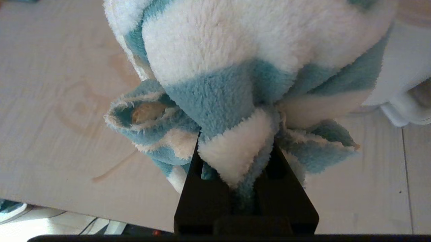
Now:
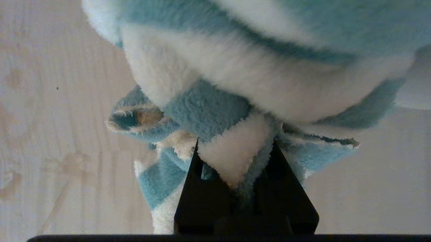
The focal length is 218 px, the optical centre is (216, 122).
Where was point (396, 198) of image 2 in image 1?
[351, 165]
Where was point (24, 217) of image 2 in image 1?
[124, 143]
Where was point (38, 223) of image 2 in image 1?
[132, 148]
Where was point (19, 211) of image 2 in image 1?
[122, 139]
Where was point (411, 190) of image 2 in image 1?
[359, 161]
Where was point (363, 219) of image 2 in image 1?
[331, 175]
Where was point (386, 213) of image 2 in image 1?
[345, 173]
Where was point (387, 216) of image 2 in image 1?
[345, 175]
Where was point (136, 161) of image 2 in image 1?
hidden
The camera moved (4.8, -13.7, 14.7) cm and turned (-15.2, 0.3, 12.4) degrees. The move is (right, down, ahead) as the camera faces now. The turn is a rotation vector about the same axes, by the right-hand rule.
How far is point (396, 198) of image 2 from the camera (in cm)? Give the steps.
Same point in image 1: (351, 165)
Lens distortion: small
Without the rotation = (351, 165) rotated by (15.2, -0.3, -12.4) degrees = (349, 77)
Parallax in y = 77 - 198 = -121 px
Pixels from centre = 77 - 122 = -45 px
Depth = (focal length · move down - pixels from centre · move ahead) / parallax = (218 · (-13.7) - (-45) · 14.7) / (-121) = (-2986.6 - (-661.5)) / (-121) = -2325.1 / (-121) = 19.2 cm
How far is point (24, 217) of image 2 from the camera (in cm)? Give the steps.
Same point in image 1: (124, 143)
Lens distortion: small
Without the rotation = (124, 143) rotated by (15.2, -0.3, -12.4) degrees = (123, 105)
Parallax in y = 105 - 217 = -112 px
Pixels from centre = 105 - 122 = -17 px
Depth = (focal length · move down - pixels from centre · move ahead) / parallax = (218 · (-13.7) - (-17) · 14.7) / (-112) = (-2986.6 - (-249.9)) / (-112) = -2736.7 / (-112) = 24.4 cm
